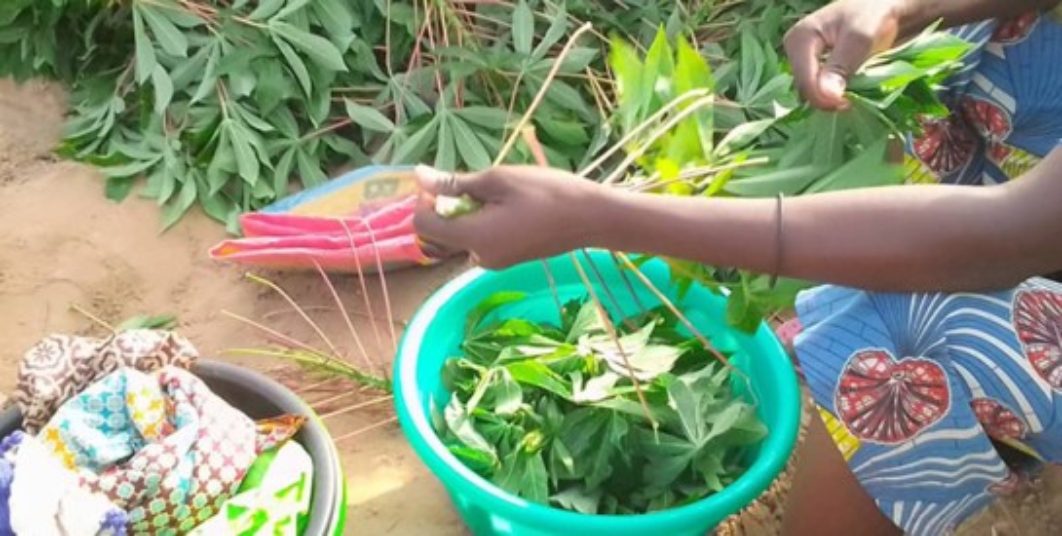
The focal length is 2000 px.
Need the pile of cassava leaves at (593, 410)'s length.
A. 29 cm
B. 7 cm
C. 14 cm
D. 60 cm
A
